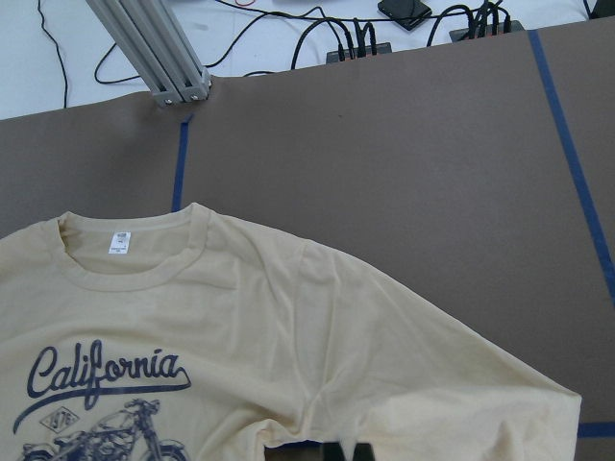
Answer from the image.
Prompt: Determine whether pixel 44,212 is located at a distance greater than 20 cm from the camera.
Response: Yes.

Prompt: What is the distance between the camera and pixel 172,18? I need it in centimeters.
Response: I'd say 45.1 cm.

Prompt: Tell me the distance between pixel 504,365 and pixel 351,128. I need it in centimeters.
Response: 27.5 cm or so.

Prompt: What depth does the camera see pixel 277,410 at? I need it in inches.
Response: Its depth is about 14.7 in.

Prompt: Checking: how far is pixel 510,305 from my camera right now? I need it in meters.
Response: The depth is 0.371 m.

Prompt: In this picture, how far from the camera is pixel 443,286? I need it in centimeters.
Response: Close to 38.9 cm.

